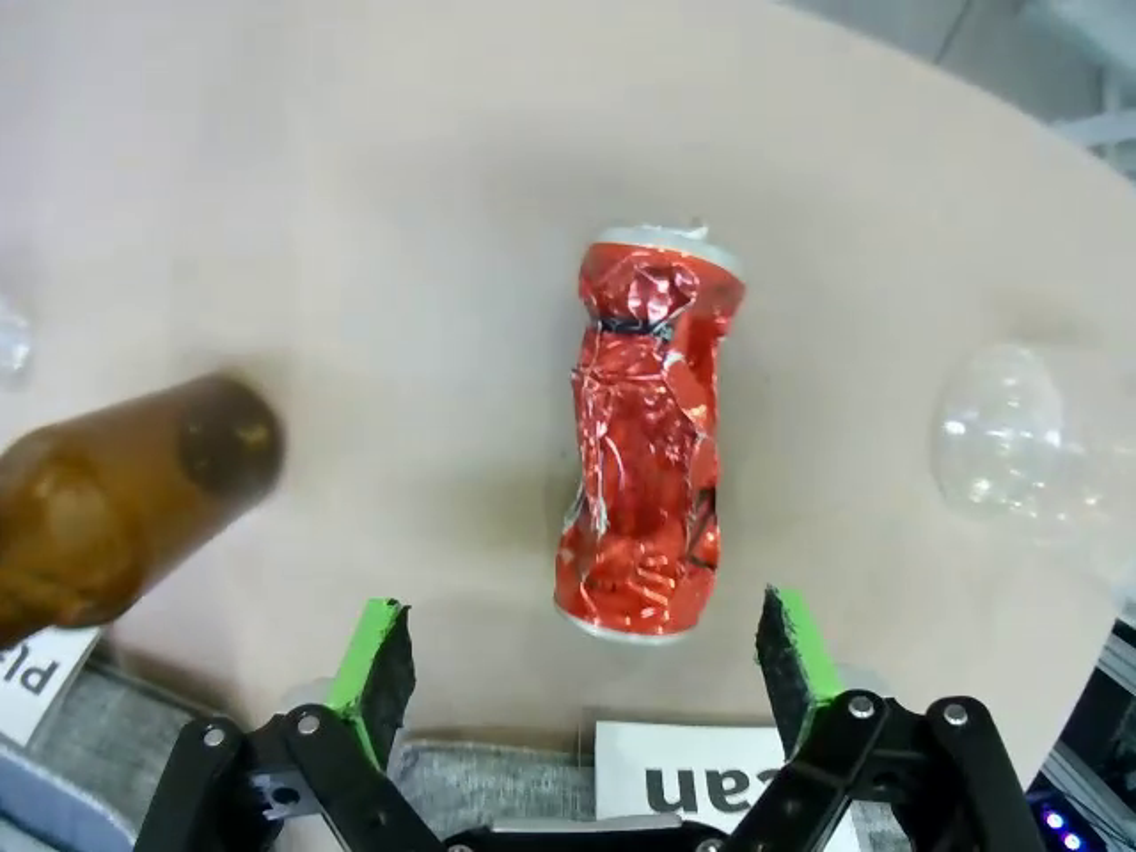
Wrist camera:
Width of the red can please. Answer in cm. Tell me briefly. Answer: To grasp the red can, the gripper must open about 4.3 cm.
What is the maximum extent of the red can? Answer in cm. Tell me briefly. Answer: In real life, the red can is about 12.1 cm long.
